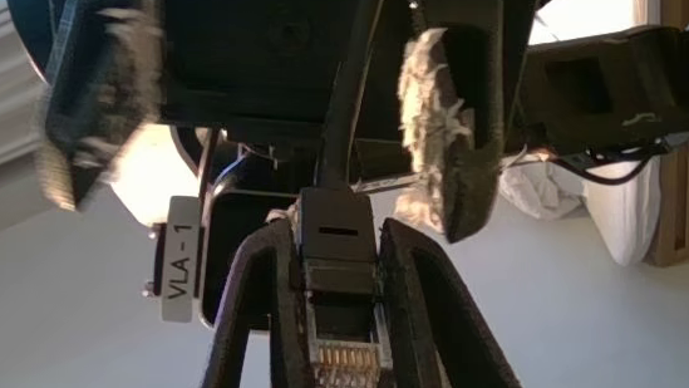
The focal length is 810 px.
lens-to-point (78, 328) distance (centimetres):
246
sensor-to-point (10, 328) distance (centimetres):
256
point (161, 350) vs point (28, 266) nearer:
point (161, 350)
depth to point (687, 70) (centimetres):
60
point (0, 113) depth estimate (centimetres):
273
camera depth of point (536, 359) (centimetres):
196
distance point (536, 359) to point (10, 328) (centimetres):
165
